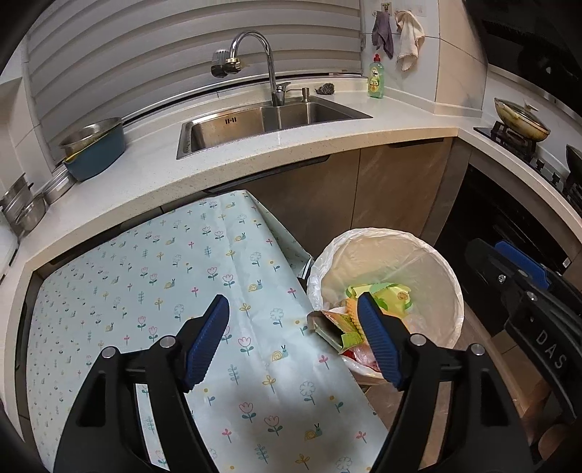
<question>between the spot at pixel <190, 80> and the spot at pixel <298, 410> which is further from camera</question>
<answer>spot at pixel <190, 80></answer>
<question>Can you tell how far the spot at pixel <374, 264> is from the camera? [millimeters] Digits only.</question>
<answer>419</answer>
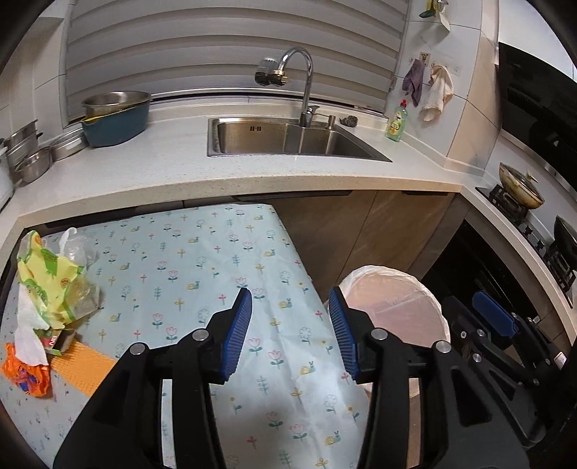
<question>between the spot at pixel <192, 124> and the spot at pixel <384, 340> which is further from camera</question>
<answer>spot at pixel <192, 124></answer>
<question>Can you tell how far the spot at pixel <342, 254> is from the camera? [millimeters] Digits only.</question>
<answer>752</answer>
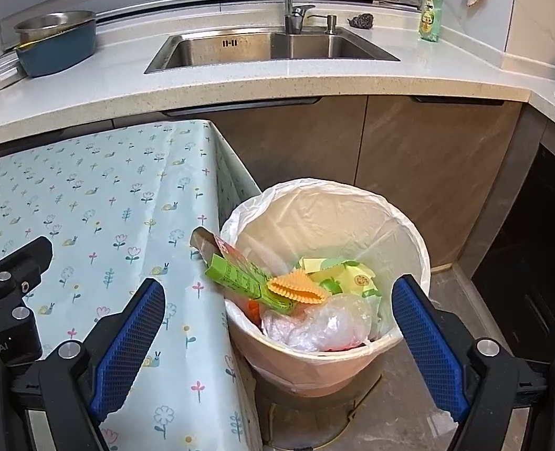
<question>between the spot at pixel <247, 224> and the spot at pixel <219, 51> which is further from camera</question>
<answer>spot at pixel <219, 51></answer>
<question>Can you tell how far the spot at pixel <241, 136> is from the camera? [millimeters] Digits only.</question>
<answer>622</answer>
